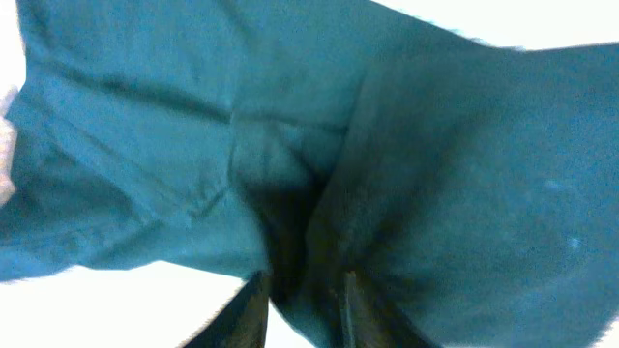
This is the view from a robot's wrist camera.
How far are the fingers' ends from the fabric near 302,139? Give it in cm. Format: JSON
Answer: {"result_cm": 11.1}
